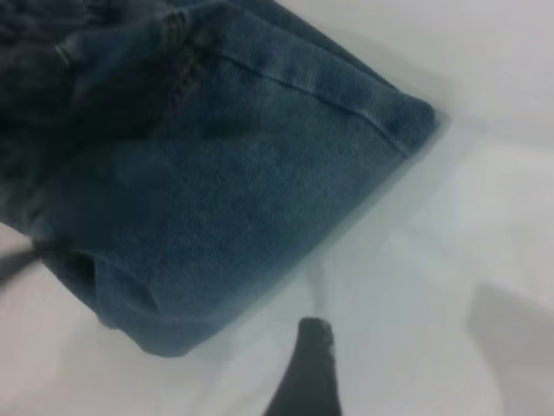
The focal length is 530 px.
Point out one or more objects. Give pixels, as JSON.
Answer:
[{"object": "pants", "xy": [242, 190]}]

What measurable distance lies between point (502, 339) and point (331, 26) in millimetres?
193

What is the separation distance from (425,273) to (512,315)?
4.3 cm

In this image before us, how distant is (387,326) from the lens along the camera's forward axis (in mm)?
268

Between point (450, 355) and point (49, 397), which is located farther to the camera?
point (49, 397)

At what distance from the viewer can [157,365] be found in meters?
0.343

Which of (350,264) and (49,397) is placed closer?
(350,264)

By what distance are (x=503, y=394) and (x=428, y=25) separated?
0.187m

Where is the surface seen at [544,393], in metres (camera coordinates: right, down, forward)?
(0.115, 0.076, 0.224)

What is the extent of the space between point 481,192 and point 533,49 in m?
0.072

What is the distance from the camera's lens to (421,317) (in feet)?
0.852

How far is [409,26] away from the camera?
11.31 inches

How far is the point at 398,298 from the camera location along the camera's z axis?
26.7 cm

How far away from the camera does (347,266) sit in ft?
0.932

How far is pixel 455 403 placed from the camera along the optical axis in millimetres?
244

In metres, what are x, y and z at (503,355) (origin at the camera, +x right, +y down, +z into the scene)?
(0.102, 0.063, 0.235)

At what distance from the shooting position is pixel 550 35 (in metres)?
0.249

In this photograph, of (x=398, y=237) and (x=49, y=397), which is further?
(x=49, y=397)
